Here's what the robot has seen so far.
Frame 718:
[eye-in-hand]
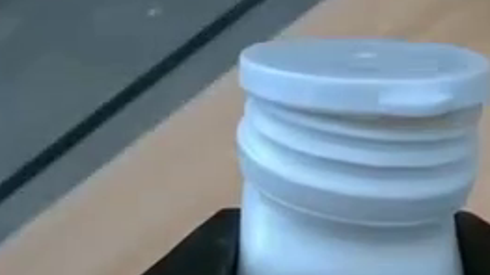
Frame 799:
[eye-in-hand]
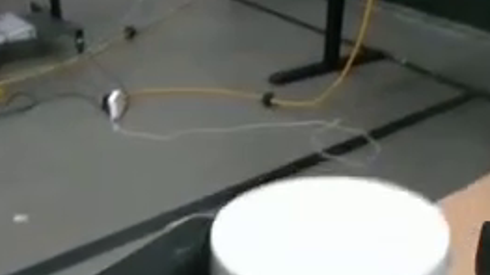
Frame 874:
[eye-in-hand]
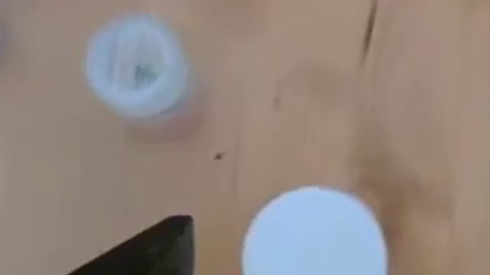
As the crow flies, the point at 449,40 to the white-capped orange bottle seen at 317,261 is 143 mm.
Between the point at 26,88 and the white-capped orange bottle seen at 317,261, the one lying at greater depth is the point at 26,88.
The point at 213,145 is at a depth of 259 mm.
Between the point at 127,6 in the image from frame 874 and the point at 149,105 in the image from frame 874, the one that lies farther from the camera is the point at 127,6 in the image from frame 874.
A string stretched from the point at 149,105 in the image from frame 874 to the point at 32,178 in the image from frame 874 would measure 79 mm.
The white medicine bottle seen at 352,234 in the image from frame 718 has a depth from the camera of 83 mm.
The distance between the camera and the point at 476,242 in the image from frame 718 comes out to 90 mm.
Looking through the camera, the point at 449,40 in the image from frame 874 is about 275 mm away.
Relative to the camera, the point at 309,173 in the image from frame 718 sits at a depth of 82 mm.
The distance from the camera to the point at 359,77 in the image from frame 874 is 269 mm.
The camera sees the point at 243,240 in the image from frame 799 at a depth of 96 mm.
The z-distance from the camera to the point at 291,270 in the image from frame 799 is 89 mm.
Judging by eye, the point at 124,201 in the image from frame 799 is 1714 mm from the camera.
